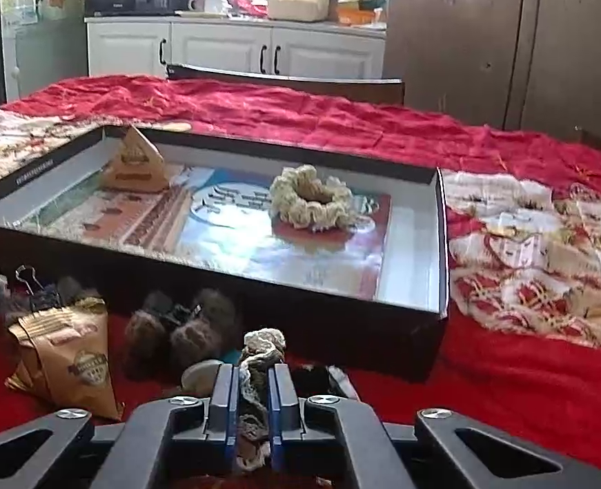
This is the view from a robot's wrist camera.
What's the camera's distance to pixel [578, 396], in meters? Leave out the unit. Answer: 0.243
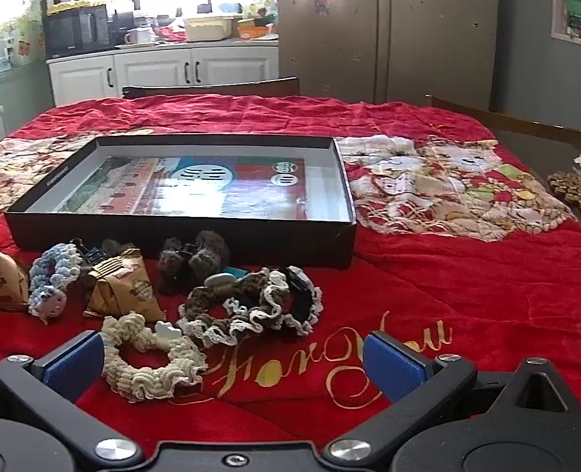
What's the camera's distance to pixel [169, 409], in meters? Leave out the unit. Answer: 0.203
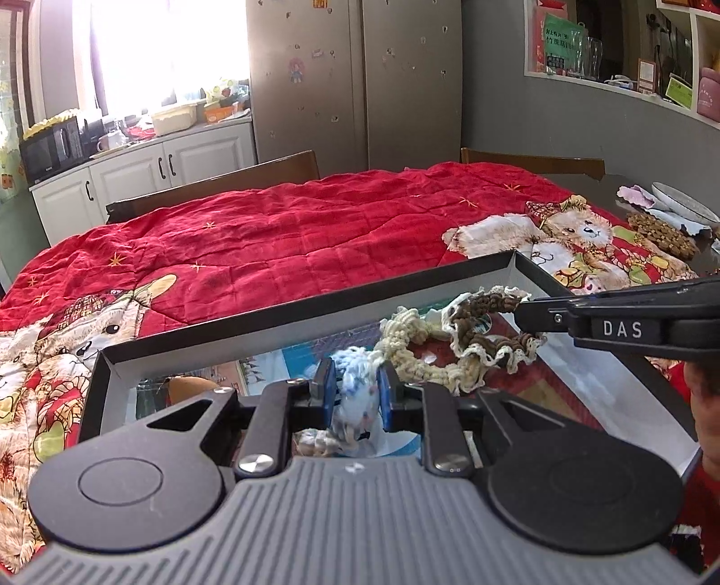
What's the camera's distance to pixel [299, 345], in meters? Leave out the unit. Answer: 0.218
